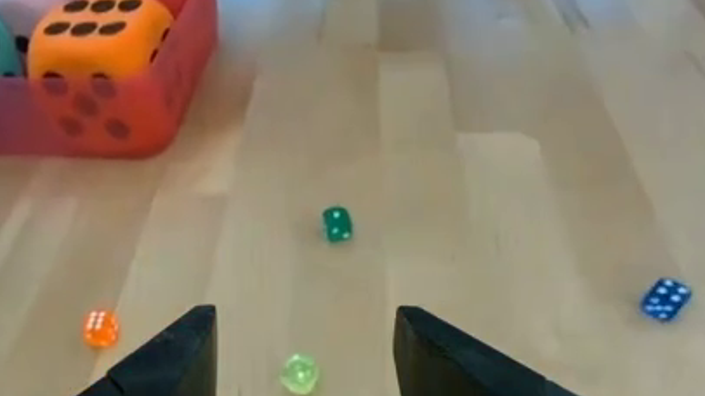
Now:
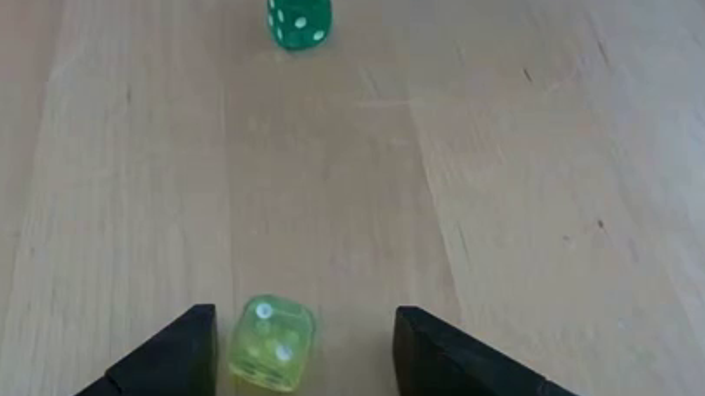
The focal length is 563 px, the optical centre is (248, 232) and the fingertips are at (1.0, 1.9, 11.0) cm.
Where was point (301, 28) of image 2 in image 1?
[336, 232]
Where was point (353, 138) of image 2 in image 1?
[356, 287]
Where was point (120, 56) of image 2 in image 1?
[250, 240]
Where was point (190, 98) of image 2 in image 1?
[280, 263]
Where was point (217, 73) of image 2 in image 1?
[295, 252]
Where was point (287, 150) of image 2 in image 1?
[323, 291]
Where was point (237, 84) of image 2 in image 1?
[303, 257]
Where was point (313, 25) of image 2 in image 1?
[342, 230]
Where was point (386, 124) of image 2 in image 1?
[374, 282]
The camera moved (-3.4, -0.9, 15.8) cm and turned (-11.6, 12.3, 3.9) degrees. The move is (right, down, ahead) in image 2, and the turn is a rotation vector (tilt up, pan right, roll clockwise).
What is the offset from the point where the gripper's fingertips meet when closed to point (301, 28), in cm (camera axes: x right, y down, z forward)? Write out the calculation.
Match in image 1: (336, 232)
Lens distortion: small
With the camera's turn undone = (336, 232) rotated by (11.6, -12.3, -3.9) degrees = (210, 115)
Disparity in x = 210 - 301 = -91 px
Pixels from centre = 210 - 248 = -38 px
Depth = (focal length * move right - pixels from centre * move ahead) / disparity = (563 * (-3.4) - (-38) * 15.8) / (-91) = (-1914.2 - (-600.4)) / (-91) = -1313.8 / (-91) = 14.4 cm
Right of the camera = (x - centre x) * depth / focal length = (301 - 248) * 14.4 / 563 = 1.4 cm
Down from the camera = (y - centre y) * depth / focal length = (28 - 232) * 14.4 / 563 = -5.2 cm
Offset = (right, down, depth) - fingertips = (1.4, -5.2, 14.4) - (1.0, 1.9, 11.0) = (0.4, -7.1, 3.4) cm
Would closing now pinch that exact spot? no
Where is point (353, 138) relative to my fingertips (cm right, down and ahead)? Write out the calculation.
Match in image 1: (356, 287)
Lens distortion: small
With the camera's turn undone = (356, 287) rotated by (11.6, -12.3, -3.9) degrees = (233, 169)
Disparity in x = 233 - 353 = -120 px
Pixels from centre = 233 - 248 = -15 px
Depth = (focal length * move right - pixels from centre * move ahead) / disparity = (563 * (-3.4) - (-15) * 15.8) / (-120) = (-1914.2 - (-237)) / (-120) = -1677.2 / (-120) = 14.0 cm
Right of the camera = (x - centre x) * depth / focal length = (353 - 248) * 14.0 / 563 = 2.6 cm
Down from the camera = (y - centre y) * depth / focal length = (138 - 232) * 14.0 / 563 = -2.3 cm
Offset = (right, down, depth) - fingertips = (2.6, -2.3, 14.0) - (1.0, 1.9, 11.0) = (1.6, -4.2, 3.0) cm
Would closing now pinch that exact spot? no
